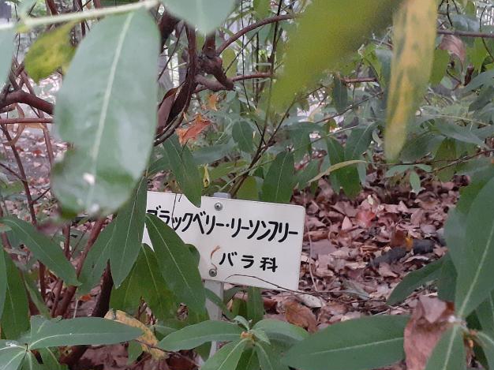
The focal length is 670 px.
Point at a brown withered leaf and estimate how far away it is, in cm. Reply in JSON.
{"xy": [424, 334], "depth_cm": 47.2}
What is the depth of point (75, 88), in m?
0.303
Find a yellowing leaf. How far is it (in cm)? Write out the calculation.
Position in the image: (144, 338)
Edge pixels: (110, 310), (165, 357)
Apparent span = √((165 - 110)² + (357 - 310)²) = 72 px
True span ≈ 8.7 cm
Distance = focal length × true span / apparent span = 670 × 8.7 / 72 = 81.0 cm
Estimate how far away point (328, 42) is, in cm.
34.2
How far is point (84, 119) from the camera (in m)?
0.301
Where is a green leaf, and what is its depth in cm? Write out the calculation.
Position in the image: (106, 113)
Edge pixels: (87, 211), (128, 13)
Apparent span = √((128 - 87)² + (211 - 13)²) = 202 px
True span ≈ 9.1 cm
Distance = focal length × true span / apparent span = 670 × 9.1 / 202 = 30.2 cm
